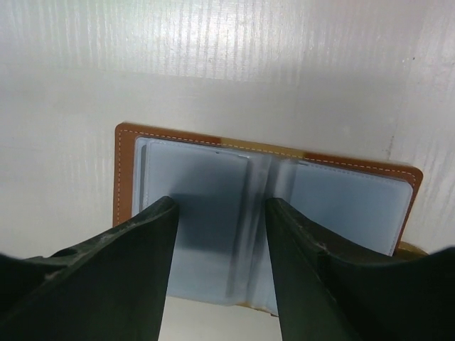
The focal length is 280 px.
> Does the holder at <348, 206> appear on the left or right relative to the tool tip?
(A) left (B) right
B
